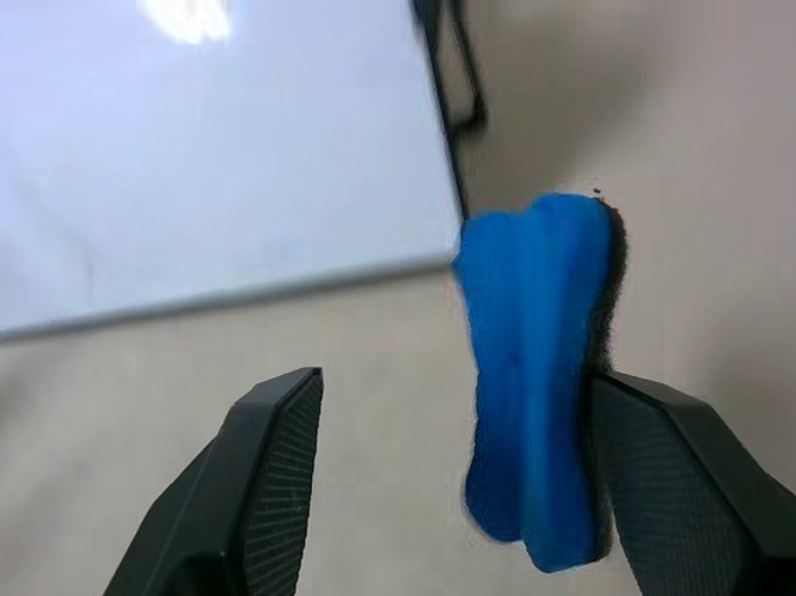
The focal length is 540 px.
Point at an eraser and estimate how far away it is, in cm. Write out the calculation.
Pixel: (531, 378)
Edges: (540, 197), (540, 570)
Size in pixels = 570 - 197 = 373 px
True size ≈ 6.8 cm
Distance from the camera = focal length * true size / size in pixels = 540 * 6.8 / 373 = 9.8 cm
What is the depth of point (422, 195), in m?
0.22
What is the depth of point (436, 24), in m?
0.19
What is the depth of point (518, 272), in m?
0.10
